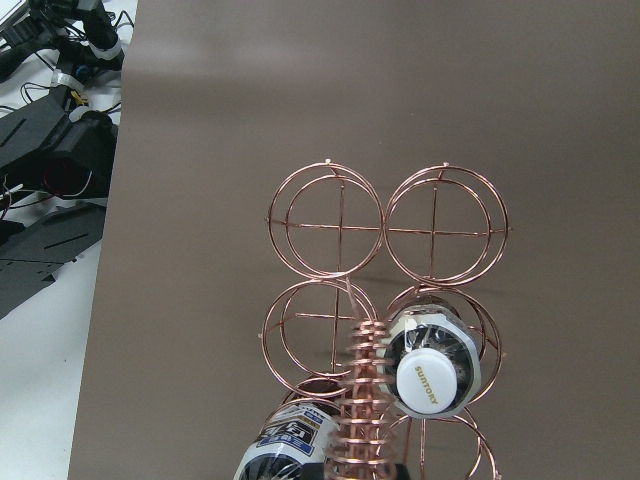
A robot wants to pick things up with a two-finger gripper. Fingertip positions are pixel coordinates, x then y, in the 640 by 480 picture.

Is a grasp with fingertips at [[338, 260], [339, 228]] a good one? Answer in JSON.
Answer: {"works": false, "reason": "misses"}

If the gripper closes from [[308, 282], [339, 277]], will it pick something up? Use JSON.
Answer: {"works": false, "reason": "too_narrow"}

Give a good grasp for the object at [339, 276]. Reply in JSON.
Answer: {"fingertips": [[323, 295], [324, 264]]}

